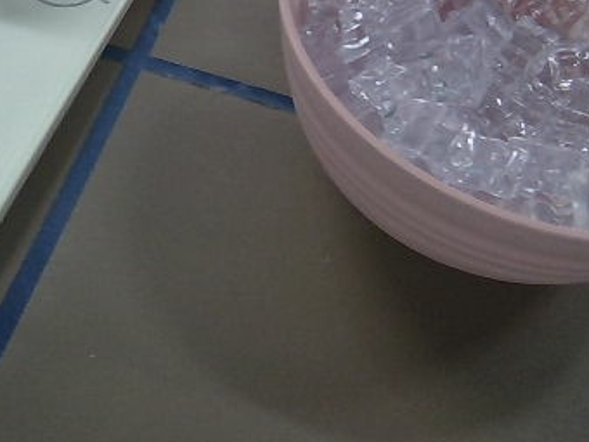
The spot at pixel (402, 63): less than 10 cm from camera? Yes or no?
No.
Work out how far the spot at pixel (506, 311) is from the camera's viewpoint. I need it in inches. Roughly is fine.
14 in.
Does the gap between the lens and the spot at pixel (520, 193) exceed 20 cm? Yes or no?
Yes.
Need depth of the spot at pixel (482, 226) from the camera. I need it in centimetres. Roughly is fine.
27 cm.
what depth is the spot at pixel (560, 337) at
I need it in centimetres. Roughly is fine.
35 cm.
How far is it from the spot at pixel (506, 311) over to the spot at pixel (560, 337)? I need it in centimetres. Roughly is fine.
2 cm.
